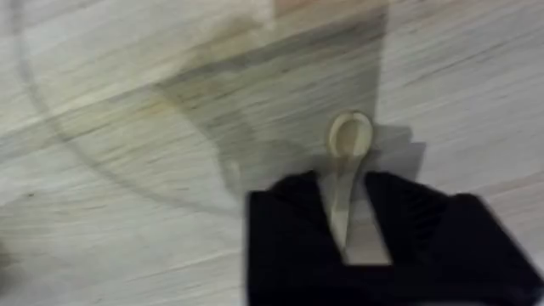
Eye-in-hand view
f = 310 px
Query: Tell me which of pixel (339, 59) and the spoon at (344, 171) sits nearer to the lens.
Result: Pixel (339, 59)
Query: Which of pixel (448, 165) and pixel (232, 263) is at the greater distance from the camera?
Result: Pixel (232, 263)
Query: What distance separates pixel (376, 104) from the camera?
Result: About 18.2 centimetres
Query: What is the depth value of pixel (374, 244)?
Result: About 23.6 centimetres
